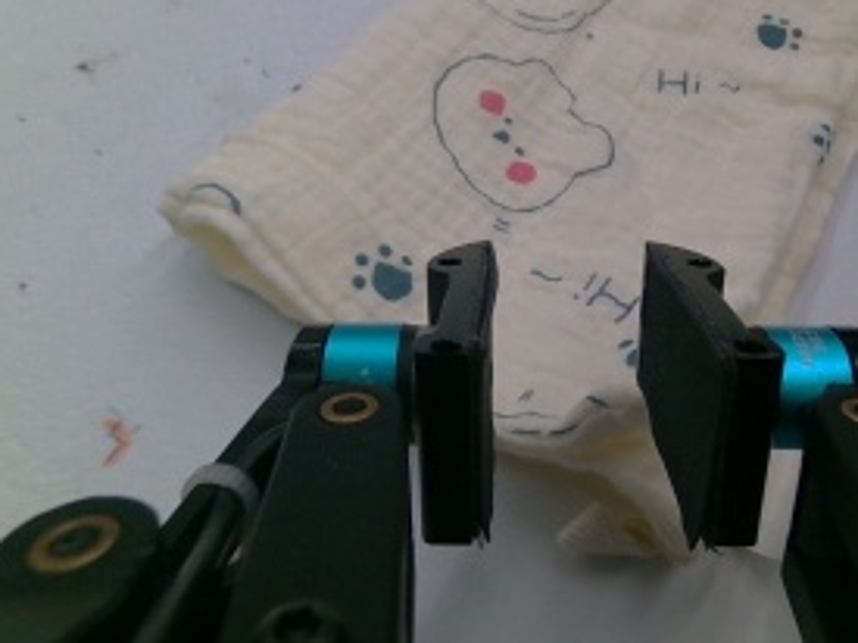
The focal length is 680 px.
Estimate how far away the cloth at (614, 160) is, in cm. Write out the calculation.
Physical size ≈ 14.3 cm
Edge pixels: (353, 47), (811, 246)
Size in the image = √((811 - 353)² + (246 - 47)²) = 499 px
Distance from the camera = focal length × physical size / size in the image = 680 × 14.3 / 499 = 19.5 cm
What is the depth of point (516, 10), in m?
0.225
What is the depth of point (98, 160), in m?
0.195
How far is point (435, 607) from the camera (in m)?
0.128
